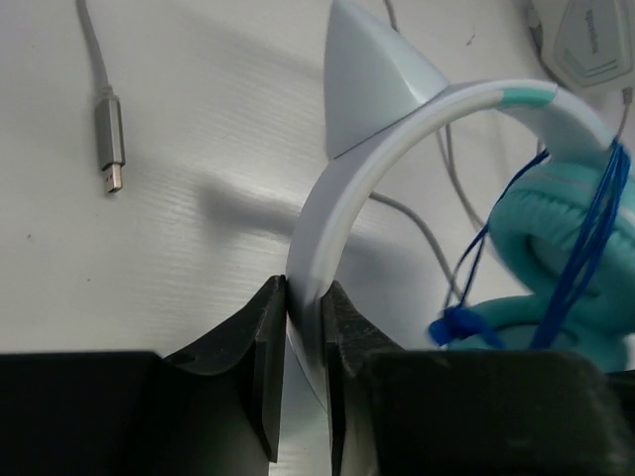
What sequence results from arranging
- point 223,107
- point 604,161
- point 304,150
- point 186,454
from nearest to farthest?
point 186,454 < point 604,161 < point 223,107 < point 304,150

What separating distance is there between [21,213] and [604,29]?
46.0cm

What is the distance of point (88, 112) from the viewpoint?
198 mm

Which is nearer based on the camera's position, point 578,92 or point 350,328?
point 350,328

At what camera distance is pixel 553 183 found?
153mm

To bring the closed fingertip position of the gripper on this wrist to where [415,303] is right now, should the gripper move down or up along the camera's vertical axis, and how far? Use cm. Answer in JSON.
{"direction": "down", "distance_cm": 2.8}

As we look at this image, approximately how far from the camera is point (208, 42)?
233 mm

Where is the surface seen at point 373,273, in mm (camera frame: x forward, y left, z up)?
(270, -37, -21)

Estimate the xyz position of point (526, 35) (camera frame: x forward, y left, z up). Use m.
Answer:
(0.395, -0.212, 0.215)

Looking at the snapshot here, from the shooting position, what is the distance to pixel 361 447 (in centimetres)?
2.9

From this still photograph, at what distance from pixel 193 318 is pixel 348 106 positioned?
0.14 metres

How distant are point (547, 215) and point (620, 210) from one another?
0.02 metres

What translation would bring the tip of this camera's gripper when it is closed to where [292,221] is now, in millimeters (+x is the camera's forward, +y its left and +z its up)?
(96, 12, 30)

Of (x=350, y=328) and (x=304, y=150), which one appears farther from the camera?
(x=304, y=150)

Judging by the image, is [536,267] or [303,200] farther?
[303,200]

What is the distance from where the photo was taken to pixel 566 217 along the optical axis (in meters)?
0.15

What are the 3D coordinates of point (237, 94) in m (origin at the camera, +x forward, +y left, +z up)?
(0.239, 0.051, 0.092)

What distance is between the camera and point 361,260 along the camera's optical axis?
0.875 ft

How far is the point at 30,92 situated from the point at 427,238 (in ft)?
0.85

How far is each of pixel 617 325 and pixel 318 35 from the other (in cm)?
24.7

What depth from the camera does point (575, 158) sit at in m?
0.15

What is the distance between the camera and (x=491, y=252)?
1.083 feet

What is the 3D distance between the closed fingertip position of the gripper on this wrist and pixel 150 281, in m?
0.10

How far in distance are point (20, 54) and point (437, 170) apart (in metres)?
0.27

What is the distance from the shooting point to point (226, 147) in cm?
23.1

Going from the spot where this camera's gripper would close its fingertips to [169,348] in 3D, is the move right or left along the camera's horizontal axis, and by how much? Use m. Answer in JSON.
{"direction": "left", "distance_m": 0.074}

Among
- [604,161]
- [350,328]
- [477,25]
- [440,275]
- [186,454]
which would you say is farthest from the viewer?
[477,25]
